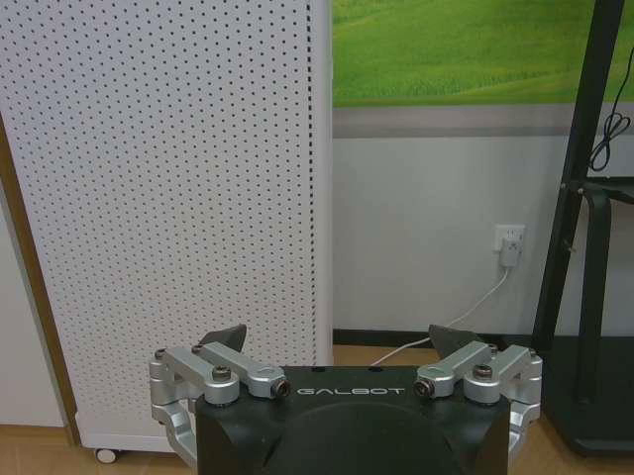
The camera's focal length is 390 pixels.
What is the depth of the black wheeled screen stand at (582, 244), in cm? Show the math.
True span ≈ 87.3 cm
Opposite edges: (582, 66), (582, 453)
Span in the image = 453 − 66 = 387 px
Distance from the camera = focal length × true span / span in the image = 390 × 87.3 / 387 = 88.0 cm
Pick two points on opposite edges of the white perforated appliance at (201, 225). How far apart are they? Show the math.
True span ≈ 54.5 cm
Opposite edges: (31, 225), (329, 225)
Span in the image = 329 − 31 = 298 px
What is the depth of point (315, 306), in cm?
71.8
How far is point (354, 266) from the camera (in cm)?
124.5
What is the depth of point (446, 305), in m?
1.259
